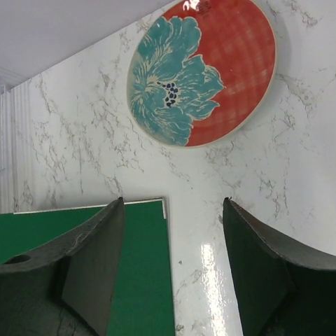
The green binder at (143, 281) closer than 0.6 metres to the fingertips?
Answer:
yes
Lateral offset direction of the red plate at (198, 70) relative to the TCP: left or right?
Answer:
Easy: right.
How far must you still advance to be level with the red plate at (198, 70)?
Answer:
26.5 centimetres more.
